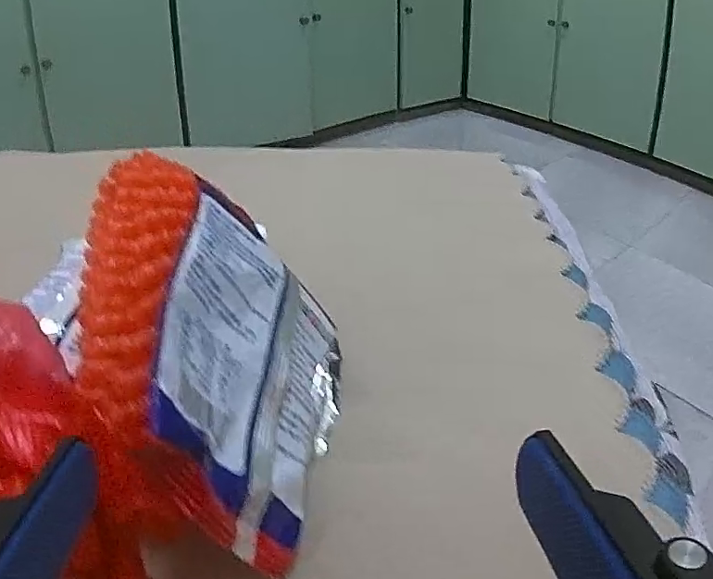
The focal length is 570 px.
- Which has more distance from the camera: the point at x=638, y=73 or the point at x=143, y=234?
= point at x=638, y=73
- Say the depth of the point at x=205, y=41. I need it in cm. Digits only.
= 158.3
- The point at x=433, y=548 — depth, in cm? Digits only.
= 16.9
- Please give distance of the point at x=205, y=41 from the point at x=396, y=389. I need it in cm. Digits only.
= 164.2
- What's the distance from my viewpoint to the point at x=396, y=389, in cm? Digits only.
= 23.1
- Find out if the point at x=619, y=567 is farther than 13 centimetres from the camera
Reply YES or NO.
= NO
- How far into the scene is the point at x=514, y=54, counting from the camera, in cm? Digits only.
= 219.3
